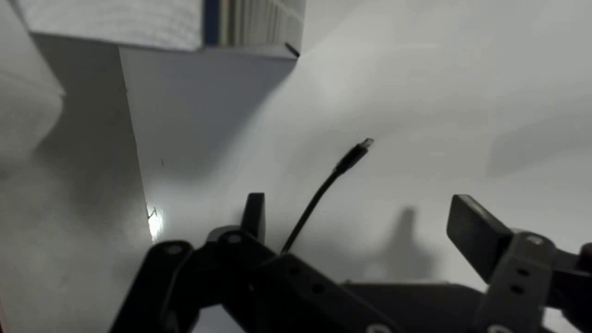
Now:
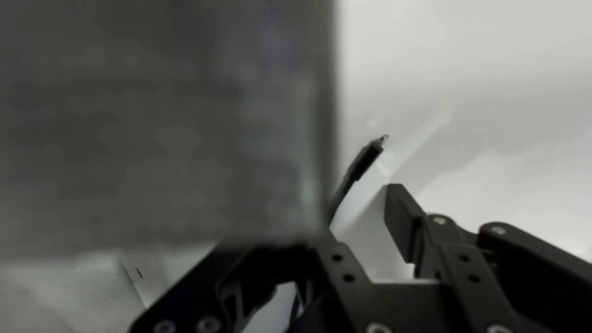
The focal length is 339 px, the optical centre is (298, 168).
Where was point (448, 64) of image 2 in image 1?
[439, 93]
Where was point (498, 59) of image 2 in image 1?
[484, 97]
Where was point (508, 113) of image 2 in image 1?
[490, 146]
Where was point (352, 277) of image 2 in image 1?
on the gripper
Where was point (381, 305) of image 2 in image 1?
on the gripper
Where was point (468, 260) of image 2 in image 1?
on the gripper
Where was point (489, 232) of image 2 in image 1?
on the gripper
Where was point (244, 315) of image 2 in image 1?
on the gripper
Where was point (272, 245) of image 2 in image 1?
on the gripper
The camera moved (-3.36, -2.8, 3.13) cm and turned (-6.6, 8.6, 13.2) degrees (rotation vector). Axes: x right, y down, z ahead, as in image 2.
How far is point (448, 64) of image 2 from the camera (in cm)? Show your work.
Same point in image 1: (439, 93)
Lens distortion: small
With the camera's turn undone = (439, 93) rotated by (6.6, -8.6, -13.2) degrees = (362, 31)
Parallax in x = 362 - 448 = -86 px
Pixels from centre = 362 - 298 = 64 px
Depth = (focal length · move right - pixels from centre · move ahead) / parallax = (339 · (-3.36) - 64 · 3.13) / (-86) = (-1139.04 - 200.32) / (-86) = -1339.36 / (-86) = 15.6 cm
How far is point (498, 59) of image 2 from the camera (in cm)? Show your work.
Same point in image 1: (484, 97)
Lens distortion: small
With the camera's turn undone = (484, 97) rotated by (6.6, -8.6, -13.2) degrees = (404, 27)
Parallax in x = 404 - 498 = -94 px
Pixels from centre = 404 - 298 = 106 px
Depth = (focal length · move right - pixels from centre · move ahead) / parallax = (339 · (-3.36) - 106 · 3.13) / (-94) = (-1139.04 - 331.78) / (-94) = -1470.82 / (-94) = 15.6 cm
